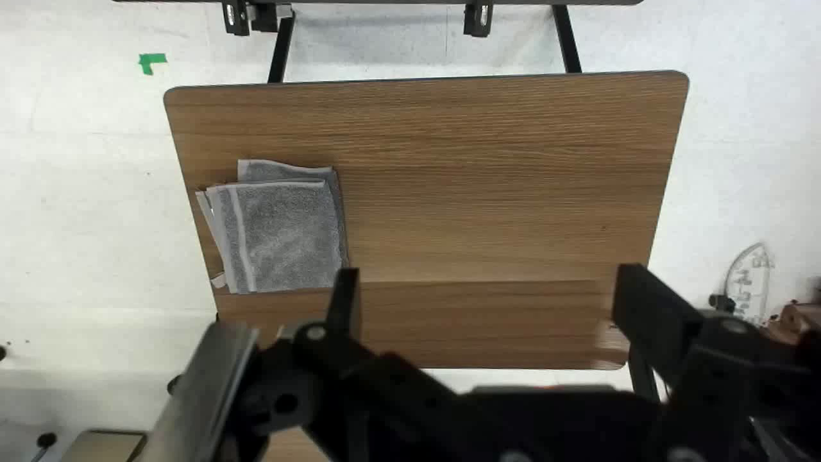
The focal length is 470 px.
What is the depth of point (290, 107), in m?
0.558
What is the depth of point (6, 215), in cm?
144.7
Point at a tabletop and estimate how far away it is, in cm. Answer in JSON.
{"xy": [500, 179], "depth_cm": 59.2}
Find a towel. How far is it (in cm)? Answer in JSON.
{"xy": [288, 233], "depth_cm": 60.3}
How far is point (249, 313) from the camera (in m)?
0.713
